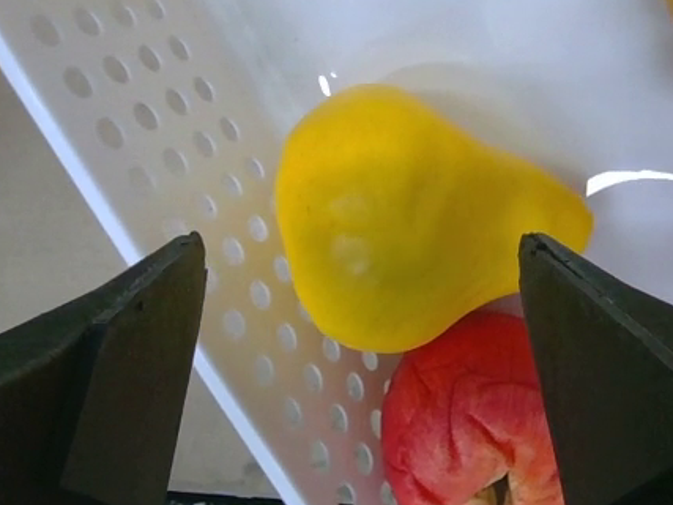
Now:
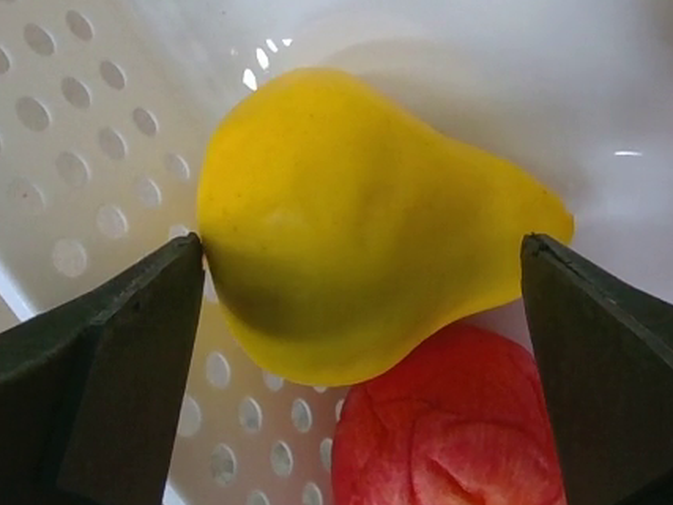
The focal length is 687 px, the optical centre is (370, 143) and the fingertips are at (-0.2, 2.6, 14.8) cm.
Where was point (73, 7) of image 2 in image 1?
[173, 33]
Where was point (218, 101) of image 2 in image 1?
[288, 115]
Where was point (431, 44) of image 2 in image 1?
[469, 66]
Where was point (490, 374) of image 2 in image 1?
[519, 345]
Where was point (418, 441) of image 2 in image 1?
[457, 399]
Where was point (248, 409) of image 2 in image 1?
[310, 372]
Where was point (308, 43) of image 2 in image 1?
[366, 65]
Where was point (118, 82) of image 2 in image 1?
[208, 95]
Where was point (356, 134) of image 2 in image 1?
[407, 138]
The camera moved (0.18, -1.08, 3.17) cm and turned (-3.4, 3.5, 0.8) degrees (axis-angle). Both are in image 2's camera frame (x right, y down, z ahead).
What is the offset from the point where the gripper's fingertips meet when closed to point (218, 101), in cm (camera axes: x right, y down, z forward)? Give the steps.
Match in image 1: (288, 115)
Lens distortion: small
With the camera's turn undone = (288, 115) rotated by (3.4, -3.5, -0.8) degrees = (244, 75)
Parallax in x = 244 - 218 = 26 px
Pixels from centre = 244 - 370 = -126 px
Depth = (focal length * move right - pixels from centre * move ahead) / parallax = (687 * 0.18 - (-126) * 3.17) / 26 = (123.66 - (-399.42)) / 26 = 523.08 / 26 = 20.1 cm
Right of the camera = (x - centre x) * depth / focal length = (218 - 370) * 20.1 / 687 = -4.4 cm
Down from the camera = (y - centre y) * depth / focal length = (101 - 143) * 20.1 / 687 = -1.2 cm
Offset = (right, down, depth) - fingertips = (-4.4, -1.2, 20.1) - (-0.2, 2.6, 14.8) = (-4.2, -3.8, 5.3) cm
If I closed now, would that point be between the fingertips? no
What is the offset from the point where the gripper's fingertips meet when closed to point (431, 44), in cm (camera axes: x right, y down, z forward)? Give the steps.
Match in image 1: (469, 66)
Lens distortion: small
With the camera's turn undone = (469, 66) rotated by (3.4, -3.5, -0.8) degrees = (426, 24)
Parallax in y = 24 - 44 = -20 px
Pixels from centre = 24 - 143 = -119 px
Depth = (focal length * move down - pixels from centre * move ahead) / parallax = (687 * (-1.08) - (-119) * 3.17) / (-20) = (-741.96 - (-377.23)) / (-20) = -364.73 / (-20) = 18.2 cm
Right of the camera = (x - centre x) * depth / focal length = (431 - 370) * 18.2 / 687 = 1.6 cm
Down from the camera = (y - centre y) * depth / focal length = (44 - 143) * 18.2 / 687 = -2.6 cm
Offset = (right, down, depth) - fingertips = (1.6, -2.6, 18.2) - (-0.2, 2.6, 14.8) = (1.8, -5.2, 3.4) cm
If I closed now, would that point be between the fingertips? no
